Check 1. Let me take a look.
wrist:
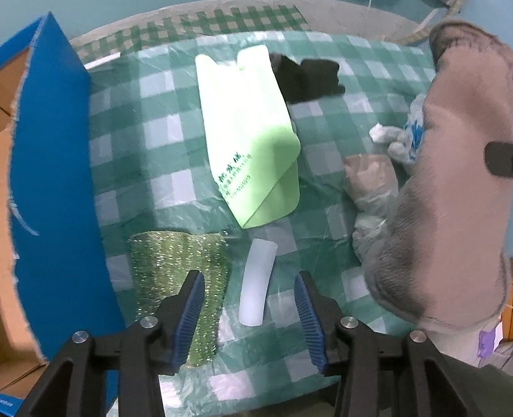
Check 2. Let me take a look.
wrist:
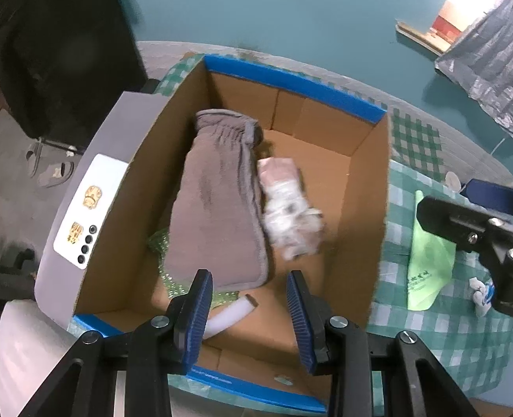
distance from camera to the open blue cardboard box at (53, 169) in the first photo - 12.9cm
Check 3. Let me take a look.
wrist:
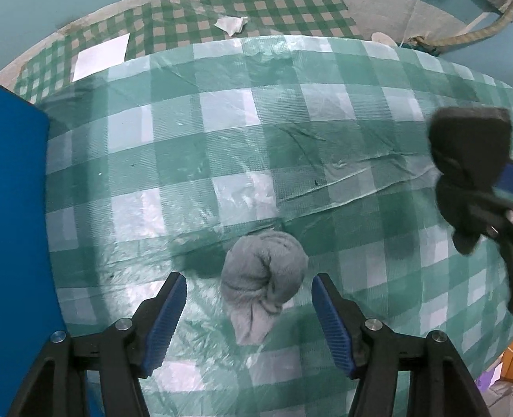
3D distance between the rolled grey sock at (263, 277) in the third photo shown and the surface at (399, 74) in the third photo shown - 19.6cm
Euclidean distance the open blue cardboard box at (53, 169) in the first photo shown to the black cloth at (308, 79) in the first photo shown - 22.3cm
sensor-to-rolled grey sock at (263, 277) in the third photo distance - 11.0cm
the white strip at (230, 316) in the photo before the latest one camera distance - 24.3cm
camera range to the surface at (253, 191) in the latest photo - 14.3cm
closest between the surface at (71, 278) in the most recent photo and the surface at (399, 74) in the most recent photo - the surface at (71, 278) in the most recent photo
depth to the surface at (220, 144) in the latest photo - 14.4cm
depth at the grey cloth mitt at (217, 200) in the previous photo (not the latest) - 25.0cm
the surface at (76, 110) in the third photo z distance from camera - 13.7cm
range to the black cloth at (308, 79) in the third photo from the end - 19.0cm
